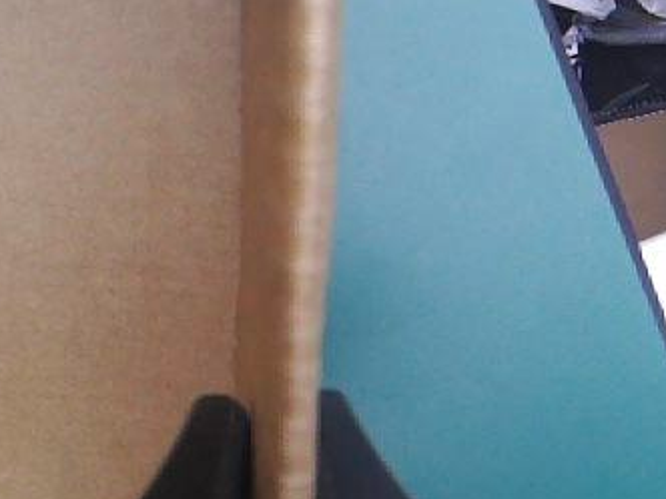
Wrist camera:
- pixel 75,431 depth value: 174 mm.
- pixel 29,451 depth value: 175 mm.
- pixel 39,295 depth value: 169 mm.
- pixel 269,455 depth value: 104 mm.
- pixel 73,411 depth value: 174 mm.
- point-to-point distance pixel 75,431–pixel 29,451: 9 mm.
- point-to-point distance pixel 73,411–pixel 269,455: 80 mm.
